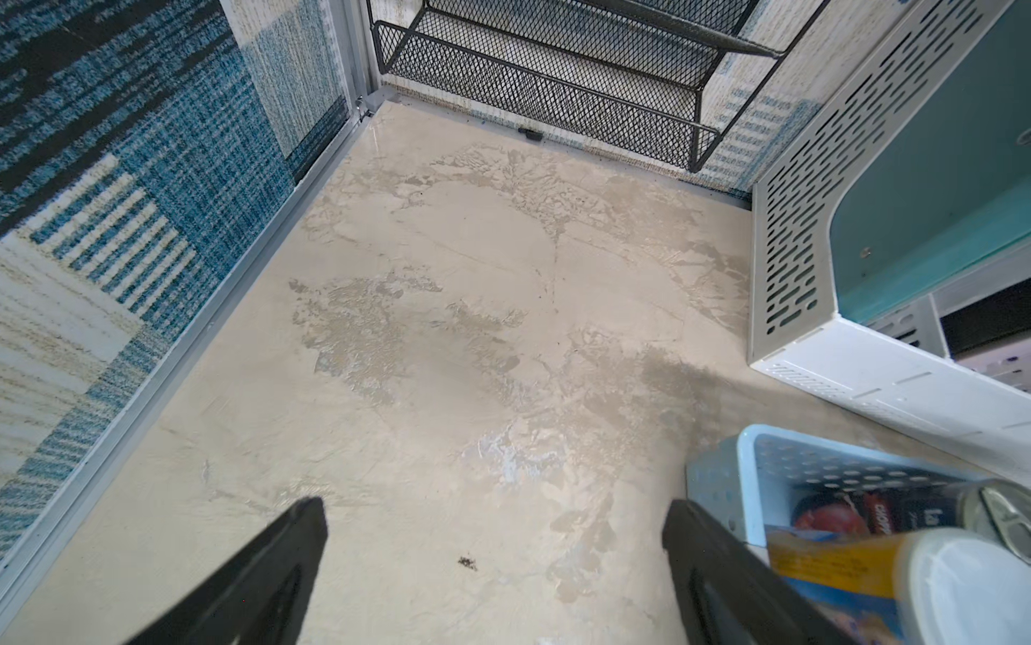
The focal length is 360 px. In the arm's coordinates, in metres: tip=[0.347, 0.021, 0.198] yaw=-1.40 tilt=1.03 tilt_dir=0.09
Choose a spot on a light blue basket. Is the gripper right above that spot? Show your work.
Light blue basket: at (768, 466)
Where the gripper would land: (465, 540)
Offset right in the image ~ 0.219 m
Offset up in the image ~ 0.042 m
Image right, in the arm's axes = (cos(yaw), sin(yaw)) = (cos(-1.40), sin(-1.40)) = (0.170, -0.985)
Image up, in the arm's axes = (-sin(yaw), cos(yaw)) = (0.985, 0.170)
Move = offset right * image right + offset up * image up = 0.219 * (0.170, -0.985) + 0.042 * (0.985, 0.170) = (0.079, -0.209) m
New position = tip + move = (0.347, 0.021) + (0.079, -0.209) = (0.426, -0.188) m
Distance to move = sqrt(0.079**2 + (-0.209)**2) = 0.223 m
Lined up (within 0.02 m)? 0.223 >= 0.02, so no
